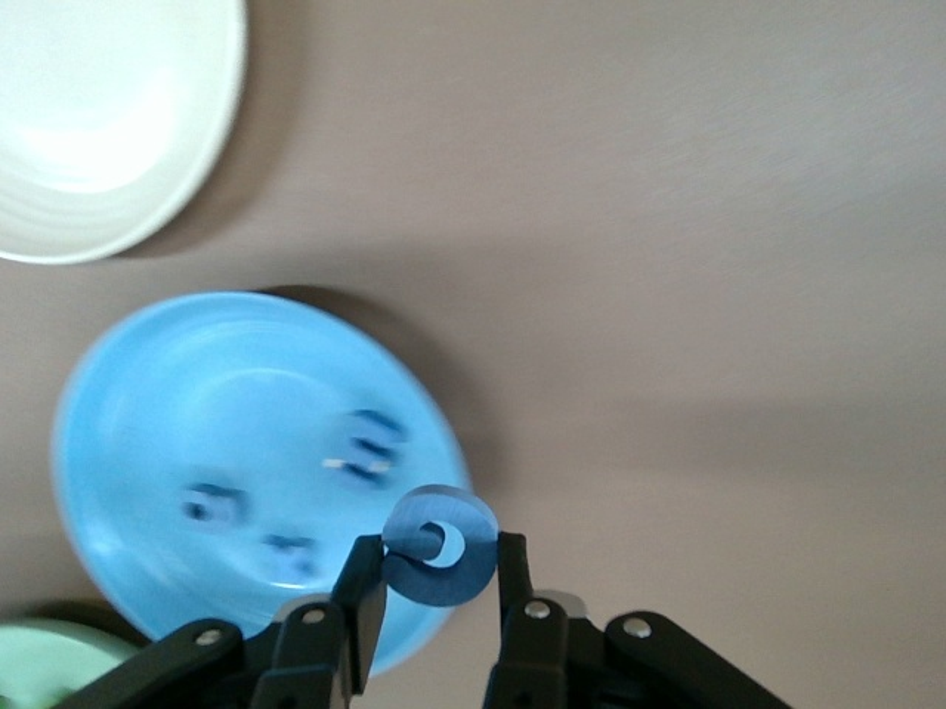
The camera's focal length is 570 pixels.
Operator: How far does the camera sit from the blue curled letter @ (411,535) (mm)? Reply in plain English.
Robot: The depth of the blue curled letter @ (411,535) is 143 mm.
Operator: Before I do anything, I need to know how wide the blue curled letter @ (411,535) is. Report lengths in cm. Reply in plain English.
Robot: The width across the blue curled letter @ (411,535) works out to 2.8 cm.
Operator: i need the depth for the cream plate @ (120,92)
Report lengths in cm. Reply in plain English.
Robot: The depth of the cream plate @ (120,92) is 24.5 cm.
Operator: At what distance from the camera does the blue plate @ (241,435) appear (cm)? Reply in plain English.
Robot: Looking through the camera, the blue plate @ (241,435) is about 27.7 cm away.
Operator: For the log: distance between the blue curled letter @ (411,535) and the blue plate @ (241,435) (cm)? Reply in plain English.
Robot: The Euclidean distance from the blue curled letter @ (411,535) to the blue plate @ (241,435) measures 16.7 cm.
